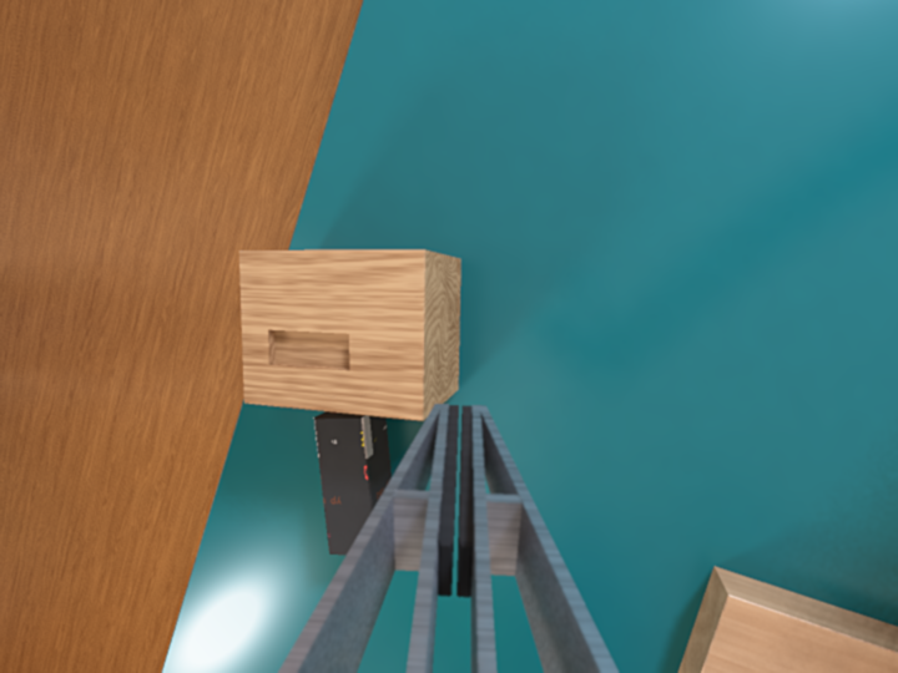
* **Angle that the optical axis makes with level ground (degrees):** 74°
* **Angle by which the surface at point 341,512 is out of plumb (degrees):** 90°
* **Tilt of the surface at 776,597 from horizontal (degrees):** 90°
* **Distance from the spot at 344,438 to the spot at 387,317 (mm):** 85mm
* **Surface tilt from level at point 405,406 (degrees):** 0°
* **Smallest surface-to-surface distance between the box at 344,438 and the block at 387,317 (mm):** 12mm
